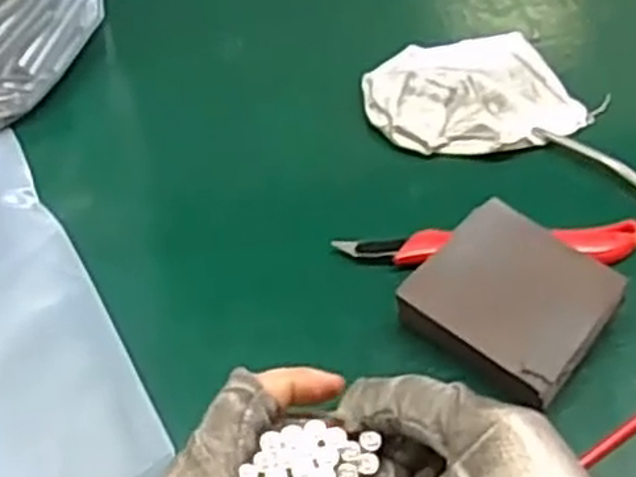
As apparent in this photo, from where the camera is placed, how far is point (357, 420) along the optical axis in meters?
0.339

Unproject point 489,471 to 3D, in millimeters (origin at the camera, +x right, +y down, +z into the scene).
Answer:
(58, 78, 303)

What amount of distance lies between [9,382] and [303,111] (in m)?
0.224

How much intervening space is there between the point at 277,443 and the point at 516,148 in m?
0.242

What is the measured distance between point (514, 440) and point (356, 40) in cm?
33.5

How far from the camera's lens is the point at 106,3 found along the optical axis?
632 millimetres

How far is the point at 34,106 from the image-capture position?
559mm

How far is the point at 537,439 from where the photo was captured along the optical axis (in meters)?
0.309

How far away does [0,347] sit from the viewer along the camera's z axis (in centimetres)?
43.9

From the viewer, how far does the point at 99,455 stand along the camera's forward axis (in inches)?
15.46

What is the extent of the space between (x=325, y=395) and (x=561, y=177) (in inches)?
8.25

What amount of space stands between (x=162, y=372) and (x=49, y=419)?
0.167ft

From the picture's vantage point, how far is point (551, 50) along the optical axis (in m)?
0.572

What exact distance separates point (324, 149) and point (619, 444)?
0.764 feet

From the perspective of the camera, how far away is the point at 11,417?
41.3 centimetres

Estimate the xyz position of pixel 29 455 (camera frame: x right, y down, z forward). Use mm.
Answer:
(-120, 91, 399)

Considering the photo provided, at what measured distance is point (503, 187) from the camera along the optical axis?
49.3 centimetres

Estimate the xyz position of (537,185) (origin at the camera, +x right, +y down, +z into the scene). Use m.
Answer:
(0.120, -0.029, 0.491)
